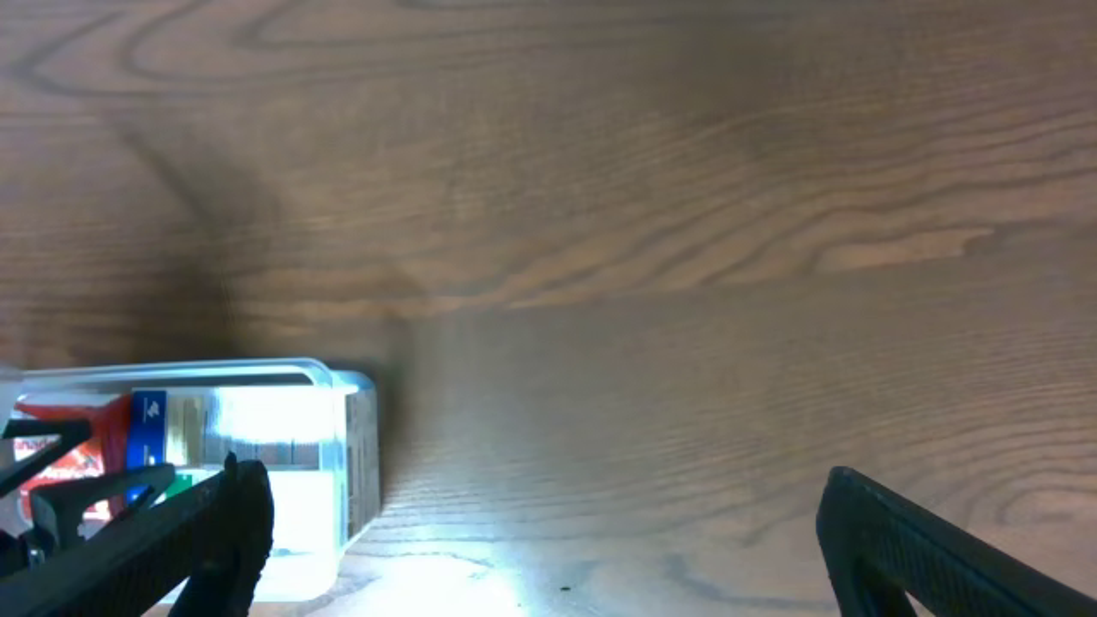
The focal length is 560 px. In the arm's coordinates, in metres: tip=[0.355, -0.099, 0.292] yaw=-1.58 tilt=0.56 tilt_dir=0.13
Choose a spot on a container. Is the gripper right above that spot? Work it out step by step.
Container: pixel (287, 410)
Going straight down, the gripper lands at: (583, 410)
Offset right in the image ≈ -0.200 m
Offset up in the image ≈ 0.000 m
Image right, in the arm's axes = (cos(yaw), sin(yaw)) = (cos(-1.58), sin(-1.58)) = (-0.009, -1.000)
Image up, in the arm's axes = (-sin(yaw), cos(yaw)) = (1.000, -0.009)
Move = offset right · image right + offset up · image up = -0.200 · (-0.009, -1.000) + 0.000 · (1.000, -0.009) = (0.002, 0.200) m
Target = tip + move = (0.355, -0.099) + (0.002, 0.200) = (0.357, 0.101) m
Distance to move = √(0.002² + 0.200²) = 0.200 m
Lined up (within 0.02 m)? 0.200 ≥ 0.02, so no
